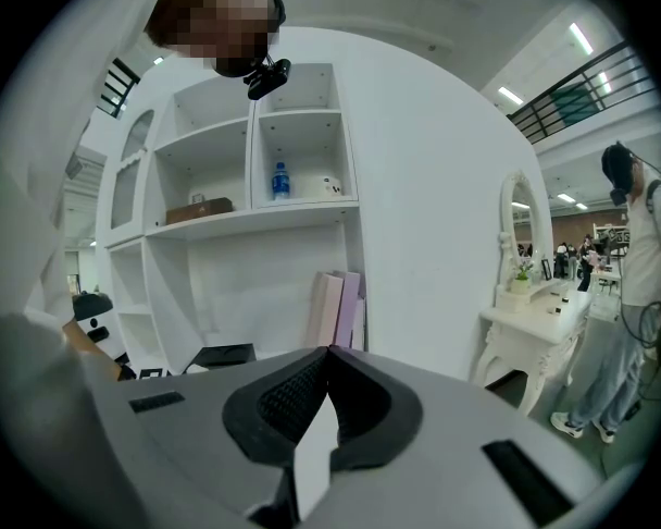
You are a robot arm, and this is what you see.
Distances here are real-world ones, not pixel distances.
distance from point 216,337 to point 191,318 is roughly 144 millimeters
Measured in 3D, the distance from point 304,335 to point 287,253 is 348 millimeters.
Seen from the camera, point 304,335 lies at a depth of 645 millimeters.
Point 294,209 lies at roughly 404 millimeters from the camera.
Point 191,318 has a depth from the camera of 561 millimeters.
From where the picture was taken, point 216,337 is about 626 millimeters away.
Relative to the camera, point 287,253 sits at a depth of 649 millimeters.
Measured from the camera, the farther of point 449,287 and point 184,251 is point 449,287.
